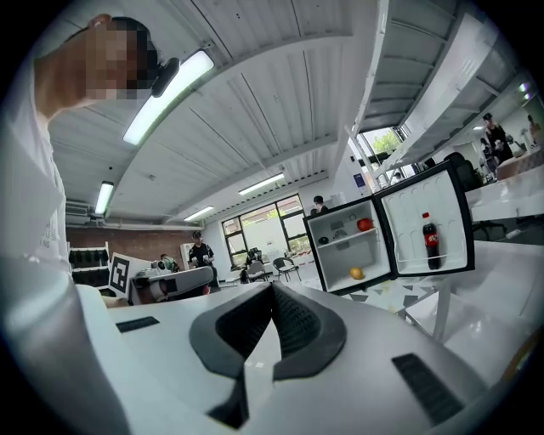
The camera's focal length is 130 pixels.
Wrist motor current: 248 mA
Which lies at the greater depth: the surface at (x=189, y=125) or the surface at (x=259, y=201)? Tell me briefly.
That's the surface at (x=259, y=201).
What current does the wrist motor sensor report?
The wrist motor current is 248 mA.
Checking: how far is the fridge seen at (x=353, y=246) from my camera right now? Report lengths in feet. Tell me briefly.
2.5 ft, roughly.
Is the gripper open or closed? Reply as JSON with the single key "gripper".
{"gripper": "closed"}
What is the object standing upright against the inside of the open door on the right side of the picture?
a bottle of dark soda
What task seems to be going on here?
moving items in or out of a small fridge
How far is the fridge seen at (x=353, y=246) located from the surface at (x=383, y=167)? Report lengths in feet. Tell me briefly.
Straight line: 2.0 ft.
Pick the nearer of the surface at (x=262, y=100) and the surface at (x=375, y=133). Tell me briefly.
The surface at (x=262, y=100) is closer.
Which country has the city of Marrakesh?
Marrakesh is in Morocco.
